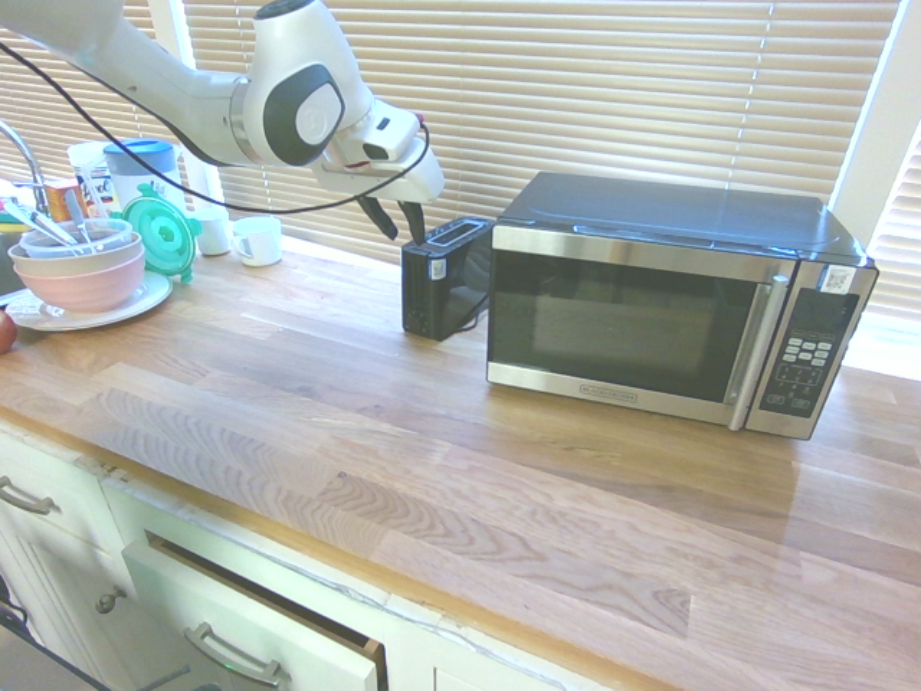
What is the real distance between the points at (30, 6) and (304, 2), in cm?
25.4
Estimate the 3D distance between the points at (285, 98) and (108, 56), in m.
0.148
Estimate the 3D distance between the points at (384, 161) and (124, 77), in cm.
27.1
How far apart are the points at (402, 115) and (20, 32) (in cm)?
36.4
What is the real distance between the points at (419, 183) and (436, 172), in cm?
2.6
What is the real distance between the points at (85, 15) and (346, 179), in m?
0.385
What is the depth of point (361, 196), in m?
0.797
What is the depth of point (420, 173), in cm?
68.2
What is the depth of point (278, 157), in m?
0.577
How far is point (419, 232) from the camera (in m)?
0.809
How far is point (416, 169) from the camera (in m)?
0.676
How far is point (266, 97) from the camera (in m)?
0.547
